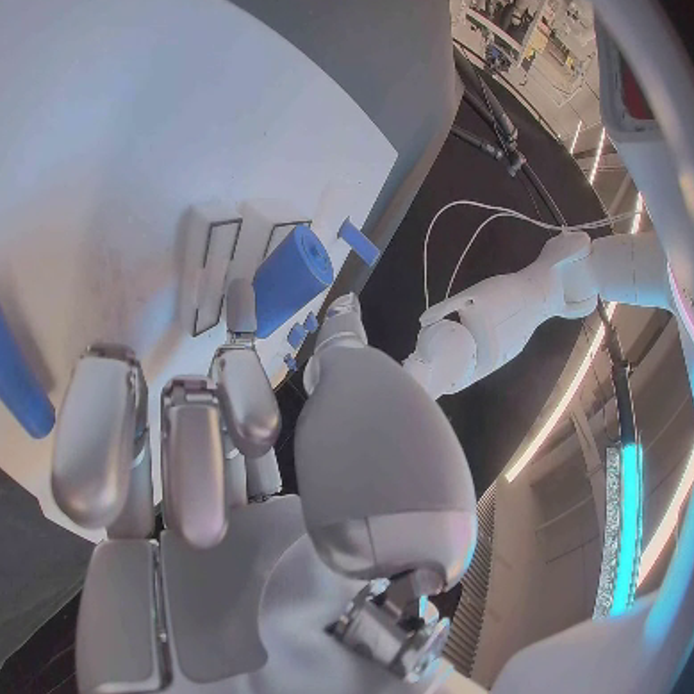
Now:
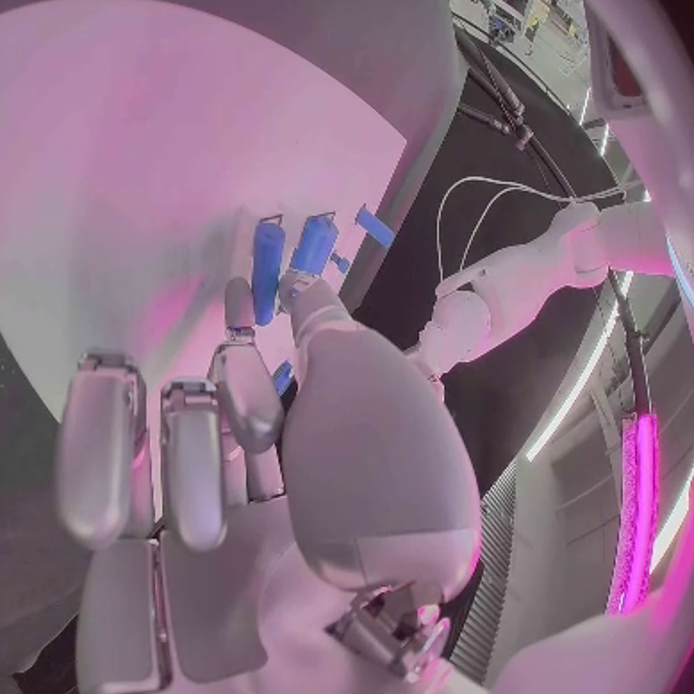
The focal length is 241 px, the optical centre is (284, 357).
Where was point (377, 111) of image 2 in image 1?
[367, 114]
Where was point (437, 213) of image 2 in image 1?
[426, 235]
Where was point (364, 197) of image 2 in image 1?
[349, 209]
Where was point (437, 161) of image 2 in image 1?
[428, 183]
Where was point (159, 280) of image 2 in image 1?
[84, 293]
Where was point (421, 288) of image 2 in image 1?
[406, 315]
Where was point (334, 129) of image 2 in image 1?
[315, 124]
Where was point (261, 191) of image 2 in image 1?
[218, 188]
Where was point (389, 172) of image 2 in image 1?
[378, 186]
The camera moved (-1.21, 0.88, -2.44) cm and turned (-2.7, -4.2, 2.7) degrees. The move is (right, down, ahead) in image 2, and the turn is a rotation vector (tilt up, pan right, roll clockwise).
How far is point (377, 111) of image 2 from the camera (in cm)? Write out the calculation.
Match in image 1: (367, 114)
Lens distortion: too large to triangulate
Depth by eye ≈ 15.1 cm
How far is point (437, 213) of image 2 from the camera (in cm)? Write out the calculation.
Match in image 1: (426, 235)
Lens distortion: too large to triangulate
Depth by eye ≈ 56.4 cm
